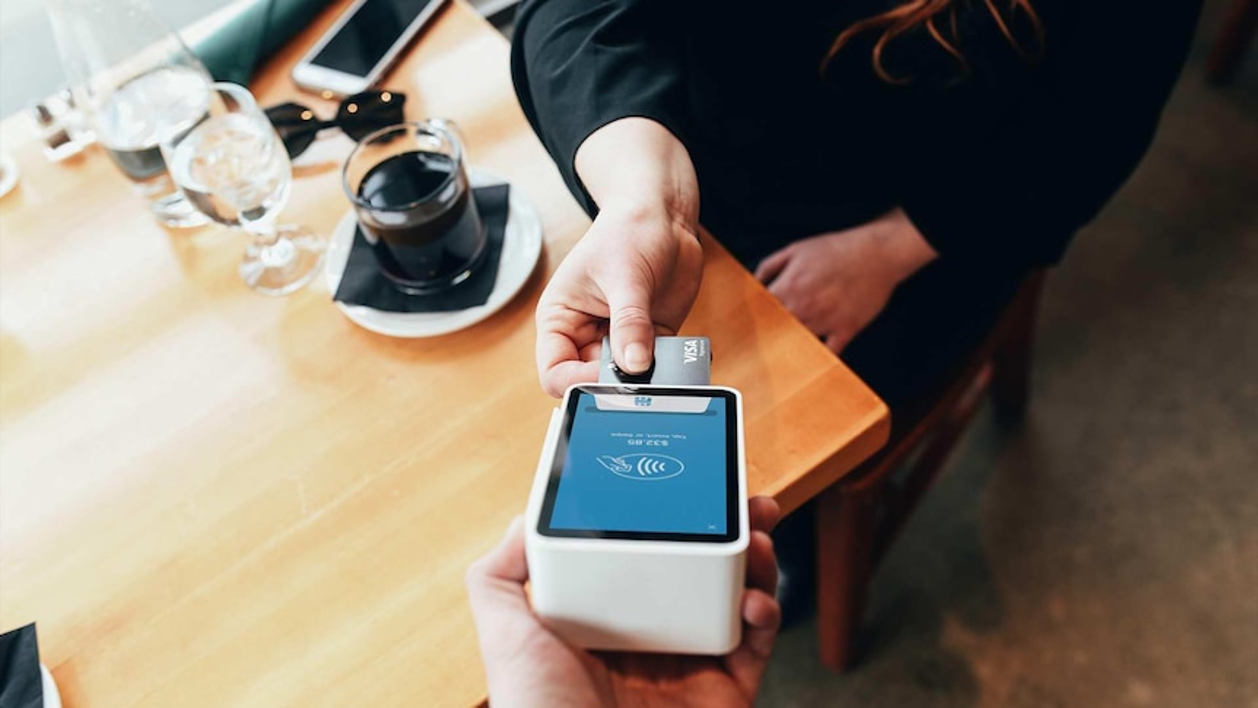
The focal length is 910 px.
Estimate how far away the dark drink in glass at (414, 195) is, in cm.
70.1
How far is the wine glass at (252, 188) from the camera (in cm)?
74.7
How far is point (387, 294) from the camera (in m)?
0.709
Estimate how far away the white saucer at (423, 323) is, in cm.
70.9
